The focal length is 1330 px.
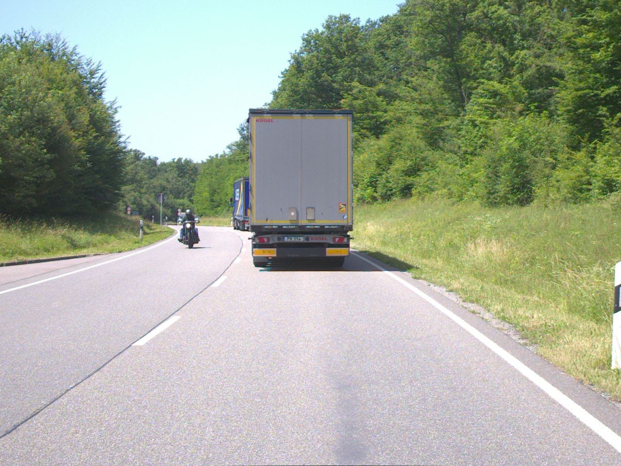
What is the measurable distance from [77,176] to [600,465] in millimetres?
67133

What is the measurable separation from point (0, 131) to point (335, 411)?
48.1 metres

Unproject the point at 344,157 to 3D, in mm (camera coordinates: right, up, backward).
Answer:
(827, 1808, -31812)

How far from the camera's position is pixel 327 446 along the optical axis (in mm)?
8584

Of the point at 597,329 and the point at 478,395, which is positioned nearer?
the point at 478,395

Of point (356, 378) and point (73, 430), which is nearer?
point (73, 430)

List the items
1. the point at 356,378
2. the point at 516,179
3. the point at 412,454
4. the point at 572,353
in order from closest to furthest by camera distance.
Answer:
the point at 412,454 < the point at 356,378 < the point at 572,353 < the point at 516,179

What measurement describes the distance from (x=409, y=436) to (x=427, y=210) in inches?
2769

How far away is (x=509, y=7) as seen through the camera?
77133 mm

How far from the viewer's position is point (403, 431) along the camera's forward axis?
9.26 m

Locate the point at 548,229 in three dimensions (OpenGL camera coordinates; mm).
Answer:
(7416, 106, -41379)

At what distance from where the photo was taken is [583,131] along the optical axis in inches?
2159

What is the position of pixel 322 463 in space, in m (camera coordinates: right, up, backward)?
(0.08, -1.40, -8.15)

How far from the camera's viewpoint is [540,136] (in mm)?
57351

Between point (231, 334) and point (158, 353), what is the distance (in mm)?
2362

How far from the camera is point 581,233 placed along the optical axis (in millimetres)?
38244

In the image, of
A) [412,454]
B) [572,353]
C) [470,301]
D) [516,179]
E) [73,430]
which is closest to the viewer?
[412,454]

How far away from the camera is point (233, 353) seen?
14.3 metres

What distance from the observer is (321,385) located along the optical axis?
11572 millimetres

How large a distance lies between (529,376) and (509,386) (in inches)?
27.6

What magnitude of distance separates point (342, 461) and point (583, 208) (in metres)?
36.2

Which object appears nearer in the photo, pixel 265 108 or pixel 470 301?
pixel 470 301

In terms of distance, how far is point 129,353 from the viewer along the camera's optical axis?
14271mm
